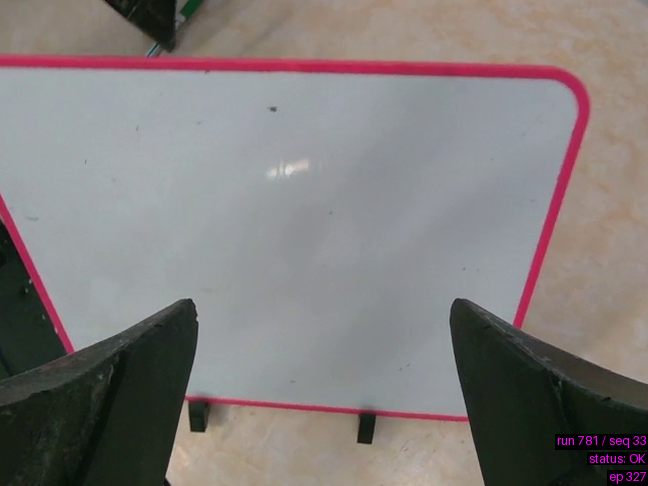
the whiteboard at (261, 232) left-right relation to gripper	left
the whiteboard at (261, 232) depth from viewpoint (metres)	0.28
